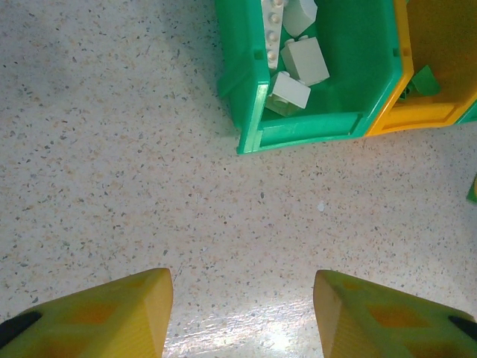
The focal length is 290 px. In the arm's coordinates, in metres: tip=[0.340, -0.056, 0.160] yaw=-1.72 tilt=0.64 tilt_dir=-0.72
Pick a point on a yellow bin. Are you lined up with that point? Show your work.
Yellow bin: at (440, 27)
Going straight down, the gripper lands at: (173, 231)
Error right in the image ≈ 0.246 m
Error up in the image ≈ 0.194 m
Image right, in the arm's axes = (cos(yaw), sin(yaw)) = (cos(-1.72), sin(-1.72)) = (-0.149, -0.989)
Image up, in the arm's axes = (-sin(yaw), cos(yaw)) = (0.989, -0.149)
Move = error right × image right + error up × image up = 0.246 × (-0.149, -0.989) + 0.194 × (0.989, -0.149) = (0.155, -0.272) m
New position = tip + move = (0.340, -0.056) + (0.155, -0.272) = (0.495, -0.328) m
Distance to move = √(0.155² + (-0.272)²) = 0.313 m
Lined up (within 0.02 m)? 0.313 ≥ 0.02, so no
